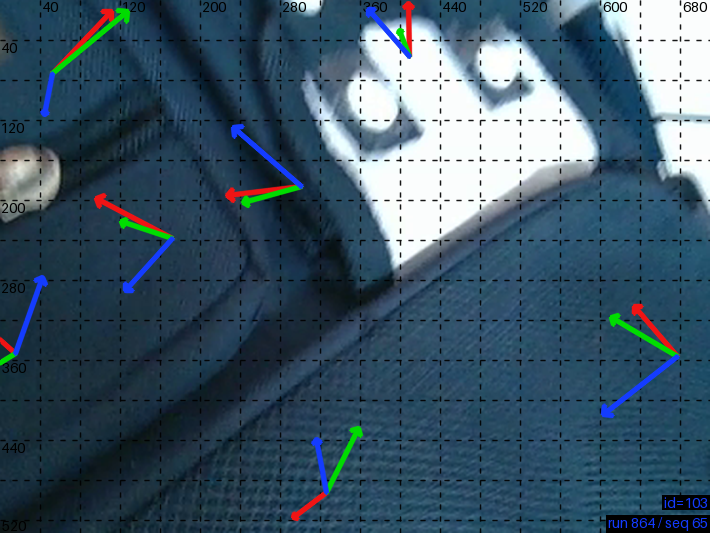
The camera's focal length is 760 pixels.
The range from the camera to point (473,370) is 154 mm.
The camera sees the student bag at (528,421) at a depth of 155 mm.
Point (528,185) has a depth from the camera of 199 mm.
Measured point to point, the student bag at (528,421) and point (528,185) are 70 mm apart.
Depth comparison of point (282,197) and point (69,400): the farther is point (282,197).
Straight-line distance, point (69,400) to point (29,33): 66 mm.
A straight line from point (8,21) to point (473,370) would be 108 mm long.
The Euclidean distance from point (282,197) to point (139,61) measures 37 mm.
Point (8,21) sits 136 mm from the camera.
